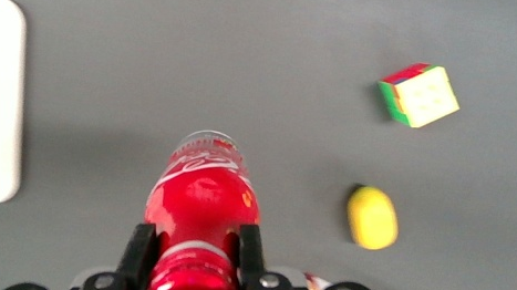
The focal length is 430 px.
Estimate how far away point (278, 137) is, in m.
0.553
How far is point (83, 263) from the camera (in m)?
0.577
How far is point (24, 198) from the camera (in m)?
0.561
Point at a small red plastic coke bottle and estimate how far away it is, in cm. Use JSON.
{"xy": [203, 199], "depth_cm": 16.2}
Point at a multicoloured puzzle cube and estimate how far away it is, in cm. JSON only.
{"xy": [419, 95], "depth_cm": 49.3}
